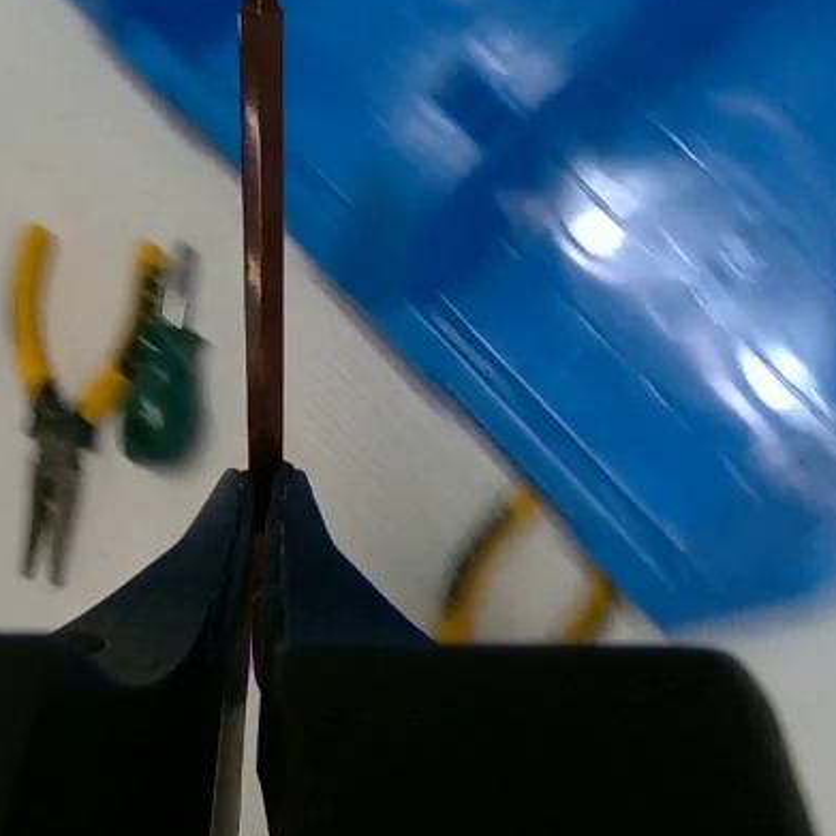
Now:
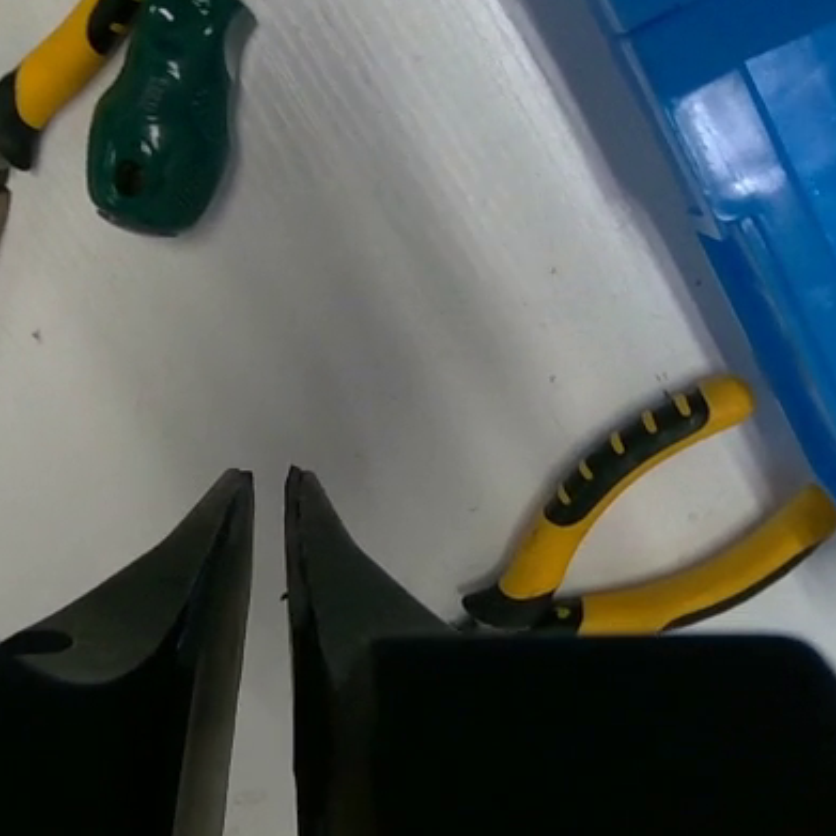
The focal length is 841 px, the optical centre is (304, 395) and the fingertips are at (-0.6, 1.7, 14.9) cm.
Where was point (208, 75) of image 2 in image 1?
[178, 373]
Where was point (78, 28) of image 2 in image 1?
[111, 365]
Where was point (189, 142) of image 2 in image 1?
[169, 409]
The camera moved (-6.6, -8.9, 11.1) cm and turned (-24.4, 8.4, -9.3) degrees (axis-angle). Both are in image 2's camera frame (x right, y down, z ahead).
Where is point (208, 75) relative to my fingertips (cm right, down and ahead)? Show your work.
Same point in image 1: (178, 373)
Lens distortion: small
With the camera's turn undone = (178, 373) rotated by (24.4, -8.4, 9.3) degrees = (62, -56)
Parallax in x = 62 - 208 = -146 px
Pixels from centre = 62 - 304 = -242 px
Depth = (focal length × move right - pixels from centre × move ahead) / parallax = (841 × (-6.6) - (-242) × 11.1) / (-146) = (-5550.6 - (-2686.2)) / (-146) = -2864.4 / (-146) = 19.6 cm
Right of the camera = (x - centre x) × depth / focal length = (208 - 304) × 19.6 / 841 = -2.2 cm
Down from the camera = (y - centre y) × depth / focal length = (75 - 395) × 19.6 / 841 = -7.5 cm
Offset = (right, down, depth) - fingertips = (-2.2, -7.5, 19.6) - (-0.6, 1.7, 14.9) = (-1.6, -9.2, 4.7) cm
If I closed now, would that point be between the fingertips? no
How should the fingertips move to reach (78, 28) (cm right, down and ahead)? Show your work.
Same point in image 1: (111, 365)
Lens distortion: small
With the camera's turn undone = (111, 365) rotated by (24.4, -8.4, 9.3) degrees = (-19, -84)
Parallax in y = -84 - 28 = -112 px
Pixels from centre = -84 - 395 = -479 px
Depth = (focal length × move down - pixels from centre × move ahead) / parallax = (841 × (-8.9) - (-479) × 11.1) / (-112) = (-7484.9 - (-5316.9)) / (-112) = -2168 / (-112) = 19.4 cm
Right of the camera = (x - centre x) × depth / focal length = (78 - 304) × 19.4 / 841 = -5.2 cm
Down from the camera = (y - centre y) × depth / focal length = (28 - 395) × 19.4 / 841 = -8.5 cm
Offset = (right, down, depth) - fingertips = (-5.2, -8.5, 19.4) - (-0.6, 1.7, 14.9) = (-4.6, -10.2, 4.5) cm
If I closed now, would that point be between the fingertips? no
